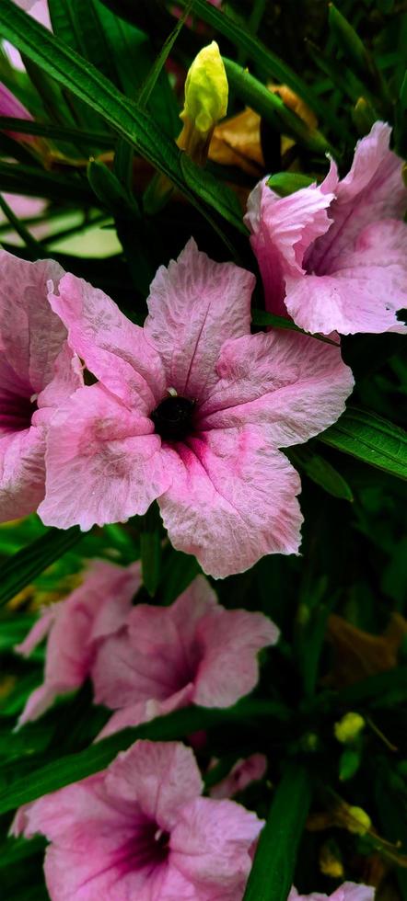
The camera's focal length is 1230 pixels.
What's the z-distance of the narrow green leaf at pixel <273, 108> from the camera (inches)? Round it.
9 inches.
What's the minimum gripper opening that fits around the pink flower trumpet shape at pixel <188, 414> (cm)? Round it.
I'd say 5 centimetres.
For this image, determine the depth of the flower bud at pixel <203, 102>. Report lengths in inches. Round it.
Depth: 8 inches.
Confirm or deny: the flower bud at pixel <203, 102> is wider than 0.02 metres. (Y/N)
N
